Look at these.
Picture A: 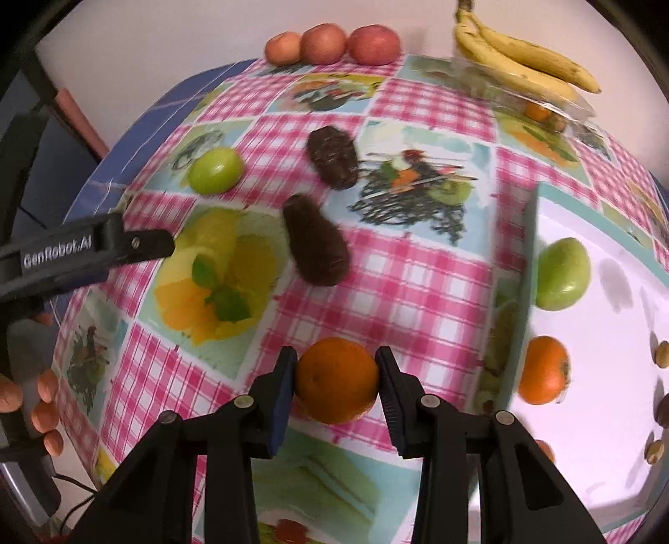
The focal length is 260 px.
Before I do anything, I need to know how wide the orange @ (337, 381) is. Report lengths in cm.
Side to side, the width of the orange @ (337, 381) is about 3.4 centimetres.
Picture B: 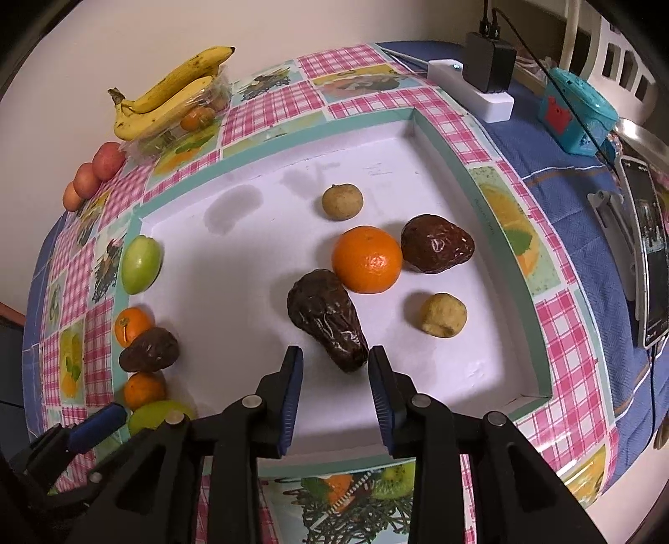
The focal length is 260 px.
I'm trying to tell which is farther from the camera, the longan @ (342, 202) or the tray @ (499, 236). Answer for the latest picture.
Looking at the longan @ (342, 202) and the tray @ (499, 236), the one further back is the longan.
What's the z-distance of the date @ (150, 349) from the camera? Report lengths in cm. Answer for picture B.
The camera sees the date @ (150, 349) at a depth of 13.7 centimetres.
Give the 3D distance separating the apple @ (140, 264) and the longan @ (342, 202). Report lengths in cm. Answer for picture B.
From the apple @ (140, 264) to the longan @ (342, 202) it is 16.8 centimetres.
